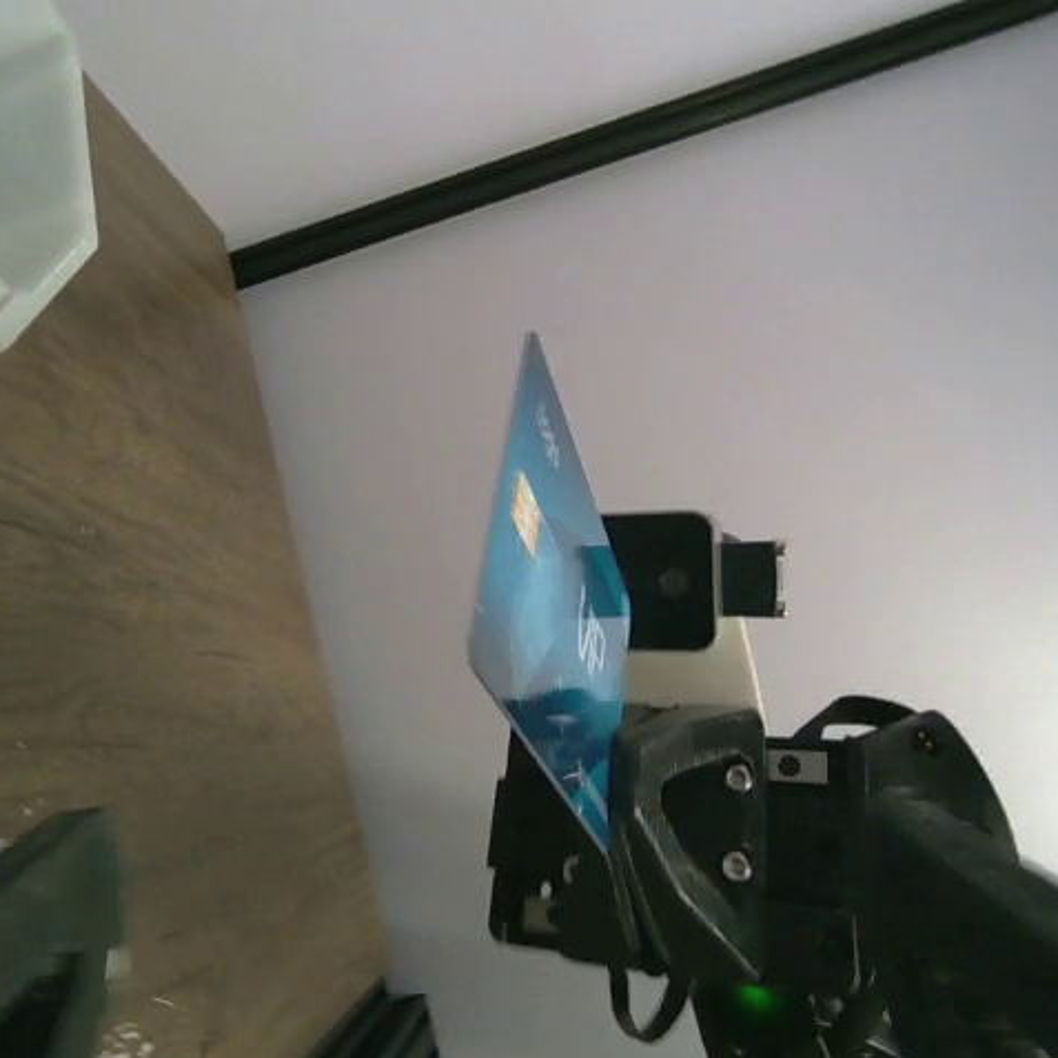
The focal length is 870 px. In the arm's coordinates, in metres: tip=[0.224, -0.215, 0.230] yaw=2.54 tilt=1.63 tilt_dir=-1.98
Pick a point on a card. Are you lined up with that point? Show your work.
Card: pixel (542, 591)
Where the gripper would land, going straight down: left of the picture
Offset right in the picture ≈ -0.015 m (measured in the arm's xy plane; from this camera angle, the point appears right of the landing spot)
Offset up in the picture ≈ 0.038 m
Picture right, in the arm's axes = (cos(yaw), sin(yaw)) = (cos(2.54), sin(2.54)) = (-0.824, 0.566)
Picture up, in the arm's axes = (-sin(yaw), cos(yaw)) = (-0.566, -0.824)
Move = offset right × picture right + offset up × picture up = -0.015 × (-0.824, 0.566) + 0.038 × (-0.566, -0.824) = (-0.009, -0.040) m
New position = tip + move = (0.224, -0.215) + (-0.009, -0.040) = (0.215, -0.255) m
Distance to move = √((-0.009)² + (-0.040)²) = 0.041 m
Lined up (within 0.02 m)? 0.041 ≥ 0.02, so no
